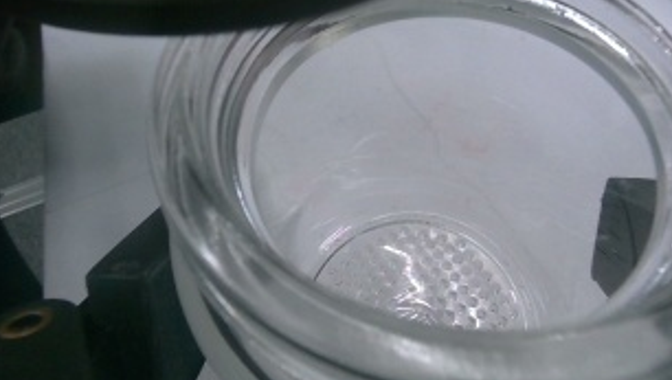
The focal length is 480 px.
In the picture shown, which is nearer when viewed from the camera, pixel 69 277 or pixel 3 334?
pixel 3 334

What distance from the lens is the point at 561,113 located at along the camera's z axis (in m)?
0.25

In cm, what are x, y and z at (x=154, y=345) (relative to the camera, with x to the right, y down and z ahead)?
(-2.4, 2.1, 6.8)

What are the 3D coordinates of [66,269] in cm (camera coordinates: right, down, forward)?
(-12.3, 3.6, 23.4)

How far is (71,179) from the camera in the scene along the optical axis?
27.2cm

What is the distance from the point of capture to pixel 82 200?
260mm

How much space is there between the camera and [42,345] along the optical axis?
0.06 m

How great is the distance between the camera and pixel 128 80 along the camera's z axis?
1.069 ft

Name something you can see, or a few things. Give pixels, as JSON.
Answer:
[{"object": "glass jar", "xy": [477, 185]}]

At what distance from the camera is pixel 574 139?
0.776 ft

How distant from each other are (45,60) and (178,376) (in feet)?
1.15

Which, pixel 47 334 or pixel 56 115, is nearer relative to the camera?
pixel 47 334

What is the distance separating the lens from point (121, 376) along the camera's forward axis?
6.9 centimetres

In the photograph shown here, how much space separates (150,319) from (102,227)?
7.91 inches

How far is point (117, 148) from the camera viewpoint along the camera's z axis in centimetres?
28.4

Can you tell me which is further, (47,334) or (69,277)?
(69,277)
